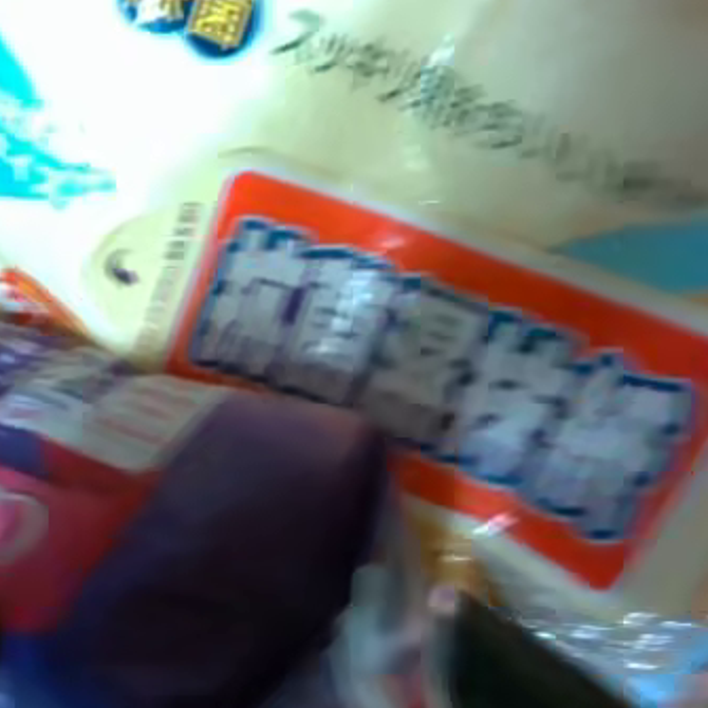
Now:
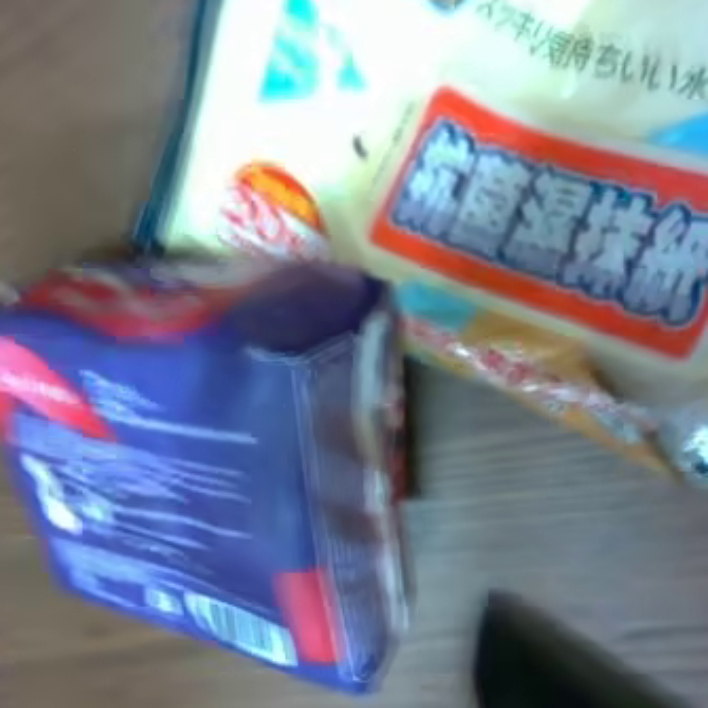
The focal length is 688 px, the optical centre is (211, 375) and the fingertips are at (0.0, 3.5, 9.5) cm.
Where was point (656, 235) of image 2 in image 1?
[575, 401]
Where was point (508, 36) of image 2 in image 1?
[341, 83]
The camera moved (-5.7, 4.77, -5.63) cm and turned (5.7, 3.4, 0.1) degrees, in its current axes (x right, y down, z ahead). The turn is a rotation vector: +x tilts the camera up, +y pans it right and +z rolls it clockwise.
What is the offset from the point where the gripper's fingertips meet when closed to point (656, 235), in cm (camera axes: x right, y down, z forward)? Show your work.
Match in image 1: (575, 401)
Lens distortion: small
With the camera's turn undone = (575, 401) rotated by (-5.7, -3.4, -0.1) degrees = (527, 468)
Disparity in y = 468 - 235 = 233 px
Pixels from centre = 468 - 375 = 93 px
Depth = (focal length * move down - pixels from centre * move ahead) / disparity = (688 * 4.77 - 93 * (-5.63)) / 233 = (3281.76 - (-523.59)) / 233 = 3805.35 / 233 = 16.3 cm
Right of the camera ~ 10.7 cm
Down from the camera ~ -3.4 cm
From the fingertips = (right, down, depth) - fingertips = (10.7, -3.4, 16.3) - (0.0, 3.5, 9.5) = (10.7, -6.9, 6.8) cm
If I closed now, would that point be between the fingertips? no
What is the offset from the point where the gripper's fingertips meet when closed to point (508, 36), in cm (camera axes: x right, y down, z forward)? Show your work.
Match in image 1: (341, 83)
Lens distortion: small
With the camera's turn undone = (341, 83) rotated by (-5.7, -3.4, -0.1) degrees = (295, 163)
Disparity in x = 295 - 508 = -213 px
Pixels from centre = 295 - 211 = 84 px
Depth = (focal length * move right - pixels from centre * move ahead) / disparity = (688 * (-5.7) - 84 * (-5.63)) / (-213) = (-3921.6 - (-472.92)) / (-213) = -3448.68 / (-213) = 16.2 cm
Right of the camera ~ 7.1 cm
Down from the camera ~ -8.1 cm
From the fingertips = (right, down, depth) - fingertips = (7.1, -8.1, 16.2) - (0.0, 3.5, 9.5) = (7.1, -11.6, 6.7) cm
If I closed now, would that point be between the fingertips? no
